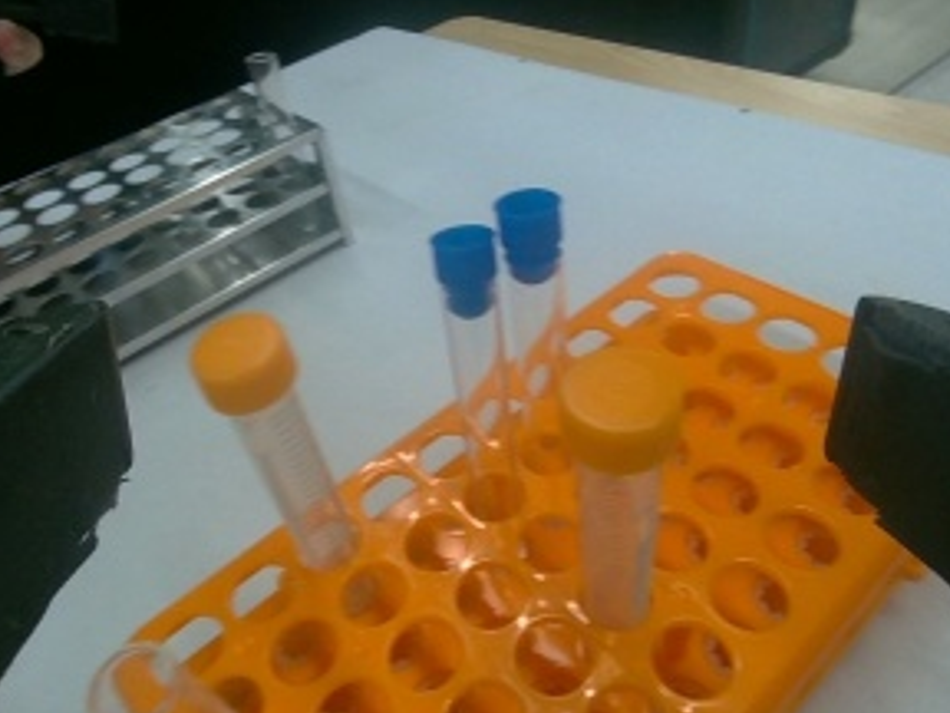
how big is the blue cap at (529, 206) lengthwise

22 mm

Can you tell how far the orange rack at (437, 635) is from the camera?

182 mm

What is the true 3D distance from the blue cap at (529, 206) to the blue-capped tube at (463, 245)?

18 mm

Tell me if the blue cap at (529, 206) would slide into a 30 mm opening without touching the sides. Answer yes or no.

Yes

